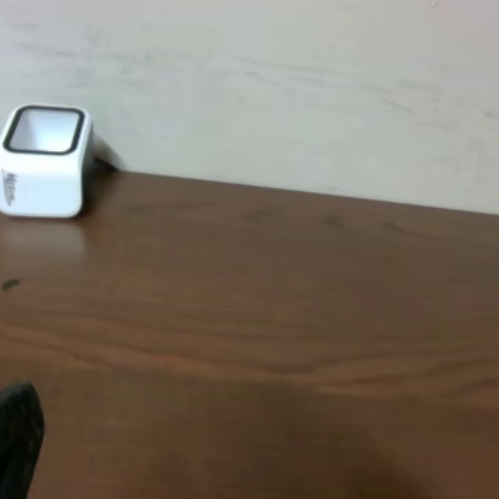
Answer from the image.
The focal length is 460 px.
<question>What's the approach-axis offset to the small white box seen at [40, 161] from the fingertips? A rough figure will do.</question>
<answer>375 millimeters</answer>
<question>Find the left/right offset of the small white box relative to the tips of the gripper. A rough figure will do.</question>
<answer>left 225 millimeters</answer>
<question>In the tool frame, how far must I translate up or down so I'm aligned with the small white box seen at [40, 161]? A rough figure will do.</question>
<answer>down 35 millimeters</answer>
